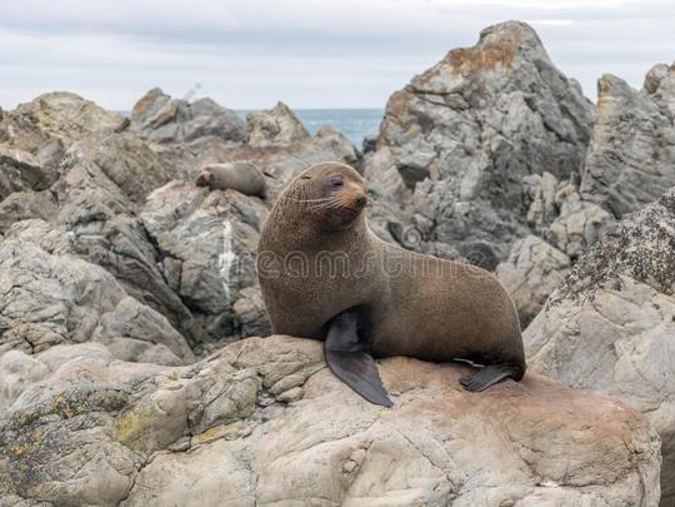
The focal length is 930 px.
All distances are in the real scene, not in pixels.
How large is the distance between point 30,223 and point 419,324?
10.1m

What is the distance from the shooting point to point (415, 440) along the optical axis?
580cm

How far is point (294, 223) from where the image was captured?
6995 mm

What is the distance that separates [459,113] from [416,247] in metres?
7.11

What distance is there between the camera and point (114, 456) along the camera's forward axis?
559cm

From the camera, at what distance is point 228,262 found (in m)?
17.1

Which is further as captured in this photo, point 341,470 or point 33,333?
point 33,333

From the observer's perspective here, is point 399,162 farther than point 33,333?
Yes

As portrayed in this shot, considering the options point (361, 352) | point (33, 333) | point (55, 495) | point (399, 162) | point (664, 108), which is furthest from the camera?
point (399, 162)

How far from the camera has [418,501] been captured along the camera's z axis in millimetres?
5333

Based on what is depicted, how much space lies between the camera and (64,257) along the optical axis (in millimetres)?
12556

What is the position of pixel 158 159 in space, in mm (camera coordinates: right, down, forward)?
(-4355, -2276, 22608)

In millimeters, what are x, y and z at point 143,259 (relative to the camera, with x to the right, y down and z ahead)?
(-3514, 113, 16837)

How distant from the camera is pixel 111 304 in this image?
505 inches

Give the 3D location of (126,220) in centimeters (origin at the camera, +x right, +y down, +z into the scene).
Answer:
(-406, -63, 1793)

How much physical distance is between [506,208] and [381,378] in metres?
18.8

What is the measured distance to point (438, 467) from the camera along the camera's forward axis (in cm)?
566

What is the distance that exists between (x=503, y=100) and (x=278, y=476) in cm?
2272

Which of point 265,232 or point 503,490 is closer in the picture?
point 503,490

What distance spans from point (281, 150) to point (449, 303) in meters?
18.0

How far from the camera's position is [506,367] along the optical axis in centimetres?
710

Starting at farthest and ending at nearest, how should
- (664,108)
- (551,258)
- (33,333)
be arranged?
1. (664,108)
2. (551,258)
3. (33,333)

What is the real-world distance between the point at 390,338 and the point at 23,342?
528 cm
